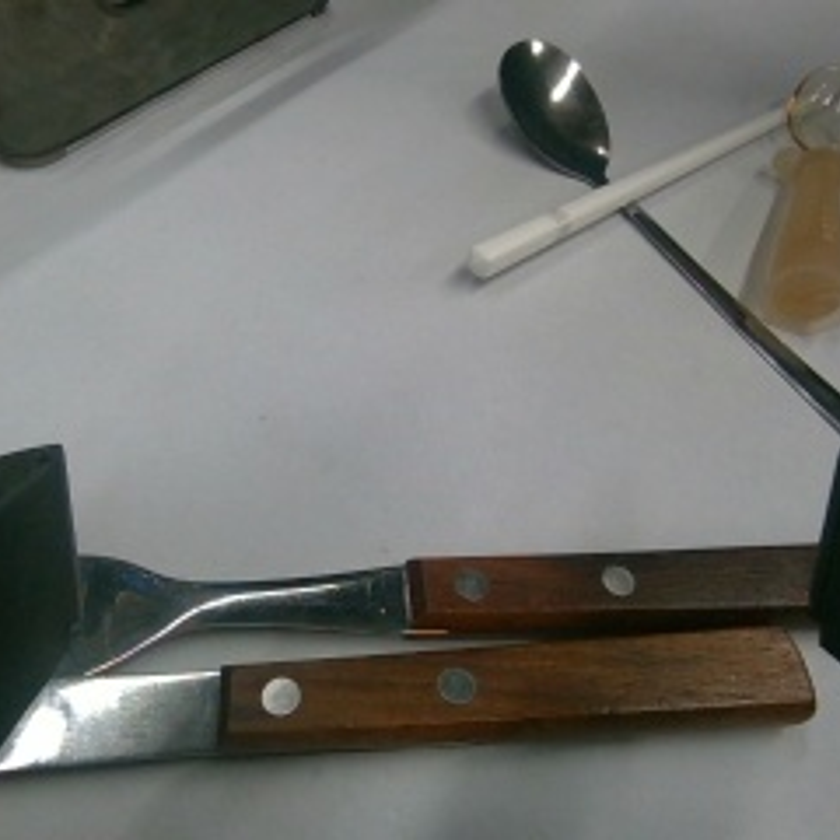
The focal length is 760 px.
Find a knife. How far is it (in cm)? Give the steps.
Location: (582, 687)
Edge pixels: (397, 657), (403, 744)
Size in pixels = √((403 − 397)² + (744 − 657)²) = 87 px
True size ≈ 1.3 cm
Distance from the camera = focal length × true size / size in pixels = 760 × 1.3 / 87 = 11.4 cm
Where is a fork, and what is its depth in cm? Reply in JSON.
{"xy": [645, 589], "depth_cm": 13.3}
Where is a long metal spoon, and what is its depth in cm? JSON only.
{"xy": [551, 99], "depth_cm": 23.2}
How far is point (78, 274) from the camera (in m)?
0.18
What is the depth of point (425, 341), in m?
0.18
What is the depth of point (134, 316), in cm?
17.8
